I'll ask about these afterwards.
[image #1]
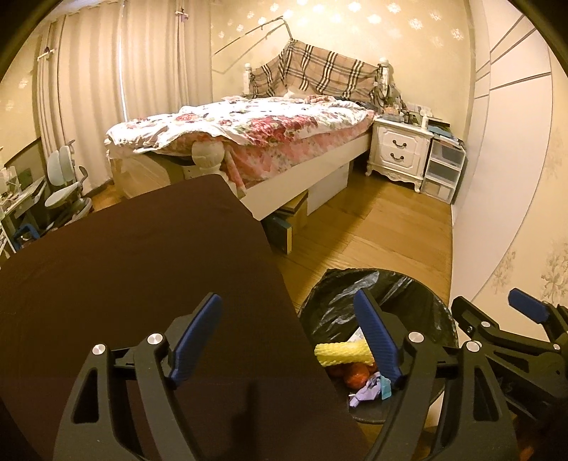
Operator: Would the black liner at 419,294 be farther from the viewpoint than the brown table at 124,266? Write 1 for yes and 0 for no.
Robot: 1
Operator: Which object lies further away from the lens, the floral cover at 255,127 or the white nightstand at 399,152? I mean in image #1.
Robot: white nightstand
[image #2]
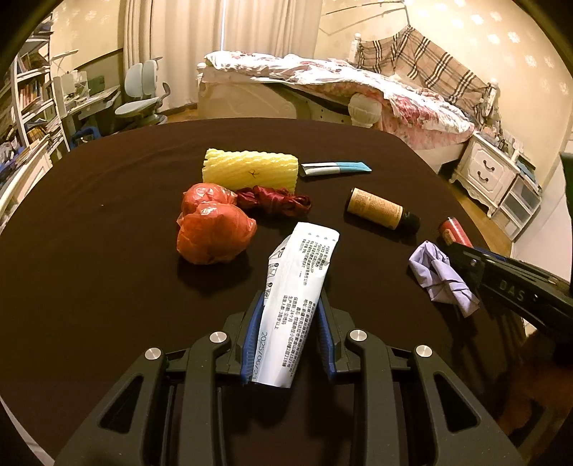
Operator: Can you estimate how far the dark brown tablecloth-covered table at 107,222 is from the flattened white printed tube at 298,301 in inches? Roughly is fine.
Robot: 8
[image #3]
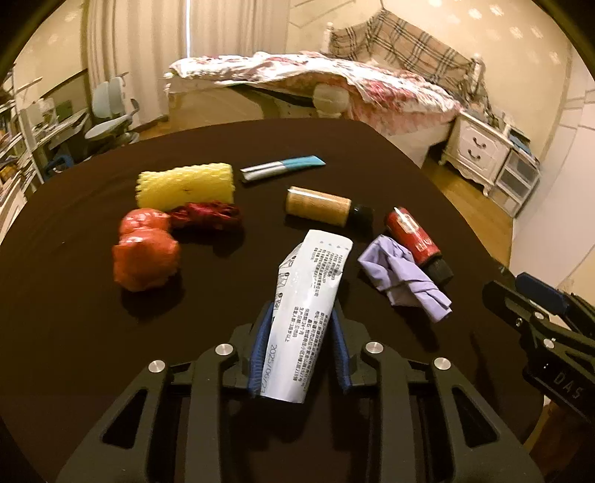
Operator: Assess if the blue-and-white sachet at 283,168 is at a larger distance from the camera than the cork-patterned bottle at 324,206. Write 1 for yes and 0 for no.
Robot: 1
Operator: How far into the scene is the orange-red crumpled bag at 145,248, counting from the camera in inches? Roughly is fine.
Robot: 4
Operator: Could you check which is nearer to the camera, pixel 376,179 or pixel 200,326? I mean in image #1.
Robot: pixel 200,326
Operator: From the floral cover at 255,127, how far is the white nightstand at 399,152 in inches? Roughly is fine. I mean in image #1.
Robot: 56
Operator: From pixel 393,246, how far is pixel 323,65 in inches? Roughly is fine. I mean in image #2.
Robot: 42
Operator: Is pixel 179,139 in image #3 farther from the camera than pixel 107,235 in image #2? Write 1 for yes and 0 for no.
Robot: 1
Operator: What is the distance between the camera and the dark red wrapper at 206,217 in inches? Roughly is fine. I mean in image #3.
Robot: 6
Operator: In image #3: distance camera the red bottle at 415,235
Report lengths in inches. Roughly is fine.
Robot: 6
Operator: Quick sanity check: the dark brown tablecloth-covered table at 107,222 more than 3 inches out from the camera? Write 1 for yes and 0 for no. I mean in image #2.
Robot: 1
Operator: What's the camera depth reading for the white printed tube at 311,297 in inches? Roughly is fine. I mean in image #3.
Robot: 4
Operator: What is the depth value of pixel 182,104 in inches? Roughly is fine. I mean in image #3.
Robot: 50
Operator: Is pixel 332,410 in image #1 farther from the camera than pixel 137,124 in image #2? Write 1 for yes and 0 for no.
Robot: 0
